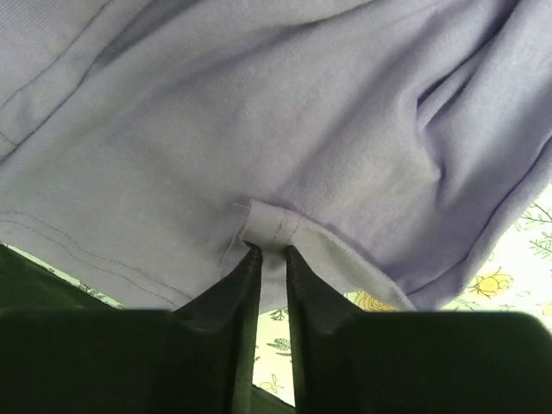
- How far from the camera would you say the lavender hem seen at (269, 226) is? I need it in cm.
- The depth at the lavender hem seen at (269, 226) is 14.2 cm.
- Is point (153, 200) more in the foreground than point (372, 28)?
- No
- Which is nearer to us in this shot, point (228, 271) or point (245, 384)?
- Of point (228, 271) and point (245, 384), nearest the camera position is point (245, 384).
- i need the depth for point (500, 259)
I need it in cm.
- The depth of point (500, 259) is 17.4 cm.
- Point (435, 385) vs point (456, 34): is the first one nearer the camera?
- Yes
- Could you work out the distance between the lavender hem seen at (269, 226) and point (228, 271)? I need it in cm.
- As the crow flies, the lavender hem seen at (269, 226) to point (228, 271) is 3.6 cm.
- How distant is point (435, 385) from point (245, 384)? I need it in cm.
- The actual distance between point (245, 384) and point (435, 385) is close to 6.1 cm.
